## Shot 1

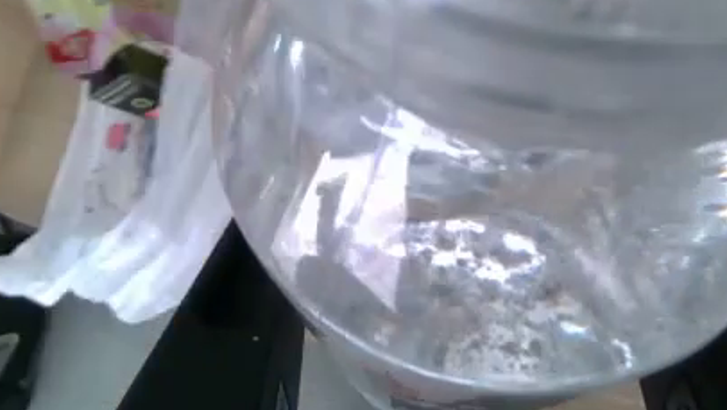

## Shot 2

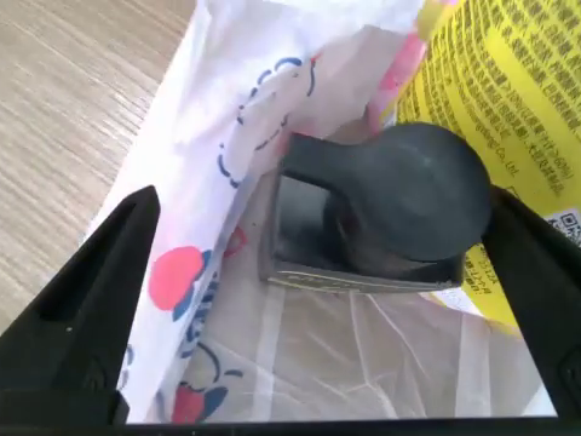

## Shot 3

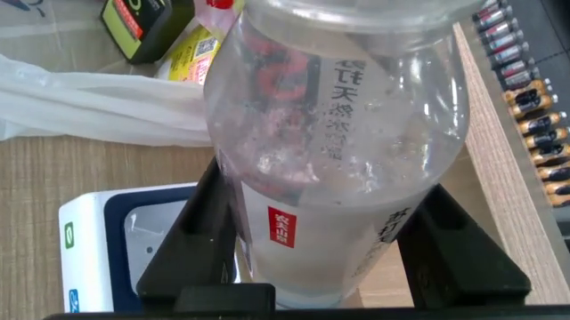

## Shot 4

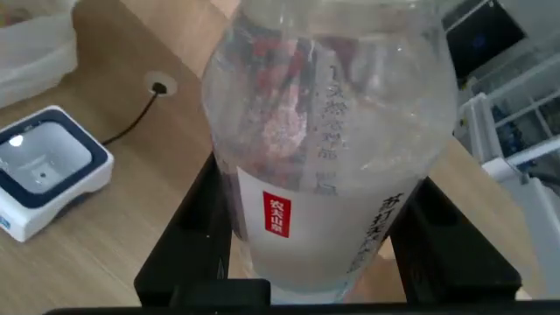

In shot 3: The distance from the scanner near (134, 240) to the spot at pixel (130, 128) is 0.103 m.
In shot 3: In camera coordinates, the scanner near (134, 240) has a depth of 0.207 m.
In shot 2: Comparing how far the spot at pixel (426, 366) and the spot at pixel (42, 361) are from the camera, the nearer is the spot at pixel (42, 361).
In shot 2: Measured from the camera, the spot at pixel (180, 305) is 0.149 m away.
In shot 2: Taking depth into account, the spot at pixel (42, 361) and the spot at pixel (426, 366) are 0.190 m apart.
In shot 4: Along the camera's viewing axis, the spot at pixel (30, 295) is 0.265 m out.
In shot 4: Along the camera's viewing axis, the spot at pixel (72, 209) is 0.314 m out.
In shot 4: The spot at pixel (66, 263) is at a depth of 0.289 m.
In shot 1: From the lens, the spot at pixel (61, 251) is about 0.527 m away.
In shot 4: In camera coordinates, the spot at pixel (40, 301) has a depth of 0.268 m.
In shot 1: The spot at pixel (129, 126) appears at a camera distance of 0.541 m.
